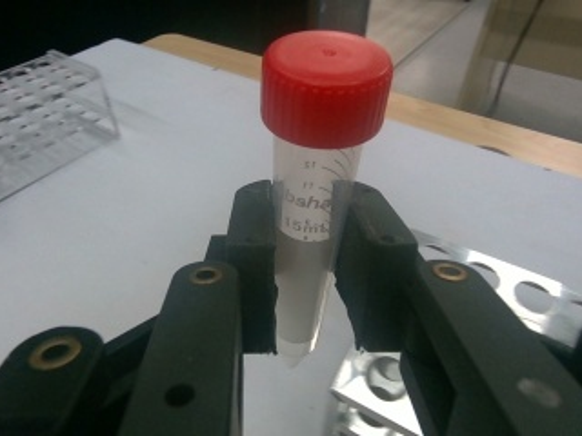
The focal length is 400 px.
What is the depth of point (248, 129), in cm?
41.9
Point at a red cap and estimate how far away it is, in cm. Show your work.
Pixel: (328, 68)
Opposite edges: (262, 89), (388, 89)
Span in pixels = 388 - 262 = 126 px
Physical span ≈ 2.1 cm
Depth = focal length · physical span / span in pixels = 400 · 2.1 / 126 = 6.7 cm
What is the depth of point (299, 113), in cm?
6.4
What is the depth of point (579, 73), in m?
1.201
